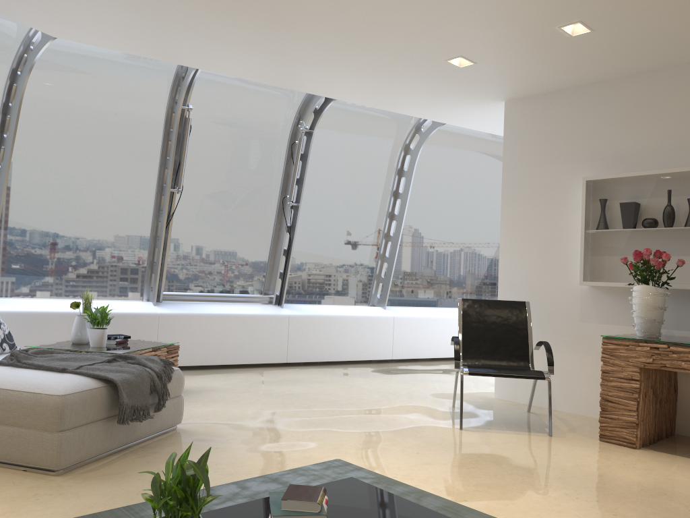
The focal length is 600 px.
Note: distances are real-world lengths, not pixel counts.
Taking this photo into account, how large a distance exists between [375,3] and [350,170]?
12.3 ft

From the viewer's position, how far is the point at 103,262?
652 cm

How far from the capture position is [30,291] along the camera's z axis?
625 cm

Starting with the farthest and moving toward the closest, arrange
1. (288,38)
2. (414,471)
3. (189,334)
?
(189,334) → (288,38) → (414,471)

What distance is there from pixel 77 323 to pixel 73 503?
2668 mm

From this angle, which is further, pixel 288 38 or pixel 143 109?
pixel 143 109

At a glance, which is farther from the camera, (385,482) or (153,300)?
(153,300)

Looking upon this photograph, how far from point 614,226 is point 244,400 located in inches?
134

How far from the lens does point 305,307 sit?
7.55 meters

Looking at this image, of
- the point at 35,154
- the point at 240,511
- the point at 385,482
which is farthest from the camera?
the point at 35,154

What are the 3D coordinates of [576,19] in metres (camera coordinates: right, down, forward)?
(1.57, -1.62, 4.06)

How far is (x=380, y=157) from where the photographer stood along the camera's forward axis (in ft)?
25.7

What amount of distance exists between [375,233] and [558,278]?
3171mm

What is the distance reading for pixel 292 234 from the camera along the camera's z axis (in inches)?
285

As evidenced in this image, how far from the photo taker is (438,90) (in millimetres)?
5663

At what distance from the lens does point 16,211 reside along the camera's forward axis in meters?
5.99

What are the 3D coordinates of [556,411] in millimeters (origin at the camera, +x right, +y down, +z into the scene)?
(1862, 1341, 5250)

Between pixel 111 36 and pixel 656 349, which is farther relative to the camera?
pixel 111 36

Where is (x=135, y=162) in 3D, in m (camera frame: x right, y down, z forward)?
(-2.24, -1.03, 6.40)

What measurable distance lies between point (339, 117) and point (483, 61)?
2642 mm

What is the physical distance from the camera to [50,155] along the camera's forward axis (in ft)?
19.7

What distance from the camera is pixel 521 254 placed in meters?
5.66

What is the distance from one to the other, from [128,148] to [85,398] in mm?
3775
